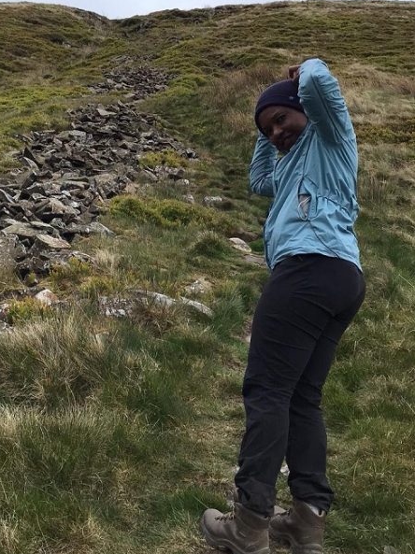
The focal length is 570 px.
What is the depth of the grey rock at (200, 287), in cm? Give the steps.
Endpoints: (184, 287), (212, 287)
Actual size ≈ 37.1 cm
Size in the image = 212 − 184 = 28 px
Distance = focal length × actual size / size in the image = 570 × 37.1 / 28 = 755.2 cm
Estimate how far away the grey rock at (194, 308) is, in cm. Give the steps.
Endpoints: (179, 298), (212, 314)
Actual size ≈ 42.5 cm
Size in the image = √((212 − 179)² + (314 − 298)²) = 37 px
Distance = focal length × actual size / size in the image = 570 × 42.5 / 37 = 654.7 cm
